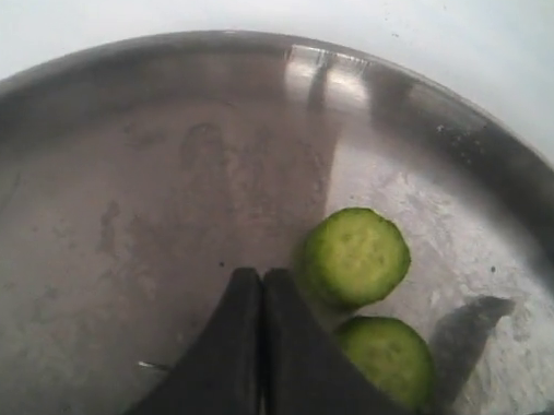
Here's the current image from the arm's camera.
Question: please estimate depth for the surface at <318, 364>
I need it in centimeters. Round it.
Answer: 8 cm

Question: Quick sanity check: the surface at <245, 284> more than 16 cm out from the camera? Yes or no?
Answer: No

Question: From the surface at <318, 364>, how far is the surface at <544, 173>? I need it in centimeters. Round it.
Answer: 14 cm

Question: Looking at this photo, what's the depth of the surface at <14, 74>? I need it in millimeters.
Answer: 141 mm

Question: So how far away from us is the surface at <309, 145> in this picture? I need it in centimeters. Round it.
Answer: 17 cm

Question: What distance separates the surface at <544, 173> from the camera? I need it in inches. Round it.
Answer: 7 in

